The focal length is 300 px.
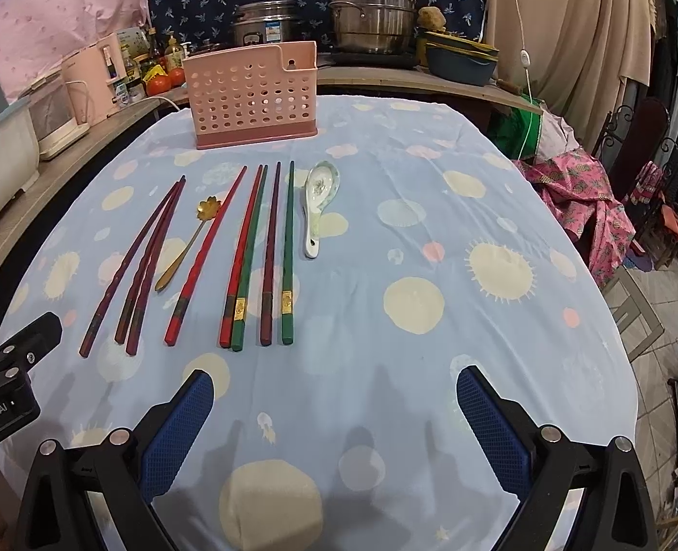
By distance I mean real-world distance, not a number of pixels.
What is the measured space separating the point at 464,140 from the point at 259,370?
456 millimetres

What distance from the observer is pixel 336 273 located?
23.0 centimetres

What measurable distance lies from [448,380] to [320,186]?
0.729 ft

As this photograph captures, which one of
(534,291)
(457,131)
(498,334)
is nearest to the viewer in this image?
(498,334)

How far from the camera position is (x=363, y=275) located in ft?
0.753

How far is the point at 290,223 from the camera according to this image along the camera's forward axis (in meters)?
0.268

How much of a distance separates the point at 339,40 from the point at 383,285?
0.943m

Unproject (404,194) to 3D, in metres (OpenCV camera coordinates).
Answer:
(0.069, -0.085, 0.303)

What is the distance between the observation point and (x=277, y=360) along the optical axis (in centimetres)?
18.2

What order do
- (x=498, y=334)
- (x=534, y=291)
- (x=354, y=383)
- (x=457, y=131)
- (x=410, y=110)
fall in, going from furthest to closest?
1. (x=410, y=110)
2. (x=457, y=131)
3. (x=534, y=291)
4. (x=498, y=334)
5. (x=354, y=383)

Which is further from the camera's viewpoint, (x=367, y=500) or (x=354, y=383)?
(x=354, y=383)

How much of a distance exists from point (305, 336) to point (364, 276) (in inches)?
2.60

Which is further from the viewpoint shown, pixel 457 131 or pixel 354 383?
pixel 457 131

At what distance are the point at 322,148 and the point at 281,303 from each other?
0.252m

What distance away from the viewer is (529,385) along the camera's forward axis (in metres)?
0.165

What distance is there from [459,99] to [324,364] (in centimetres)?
86.9

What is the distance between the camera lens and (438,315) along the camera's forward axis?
206 mm

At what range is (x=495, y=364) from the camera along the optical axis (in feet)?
0.586

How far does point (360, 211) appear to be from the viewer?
28.2 cm

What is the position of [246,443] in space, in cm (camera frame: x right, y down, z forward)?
(-5.2, 9.4, 14.5)

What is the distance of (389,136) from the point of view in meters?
0.414

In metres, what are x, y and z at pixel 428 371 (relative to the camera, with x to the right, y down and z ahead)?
(0.057, 0.060, 0.178)
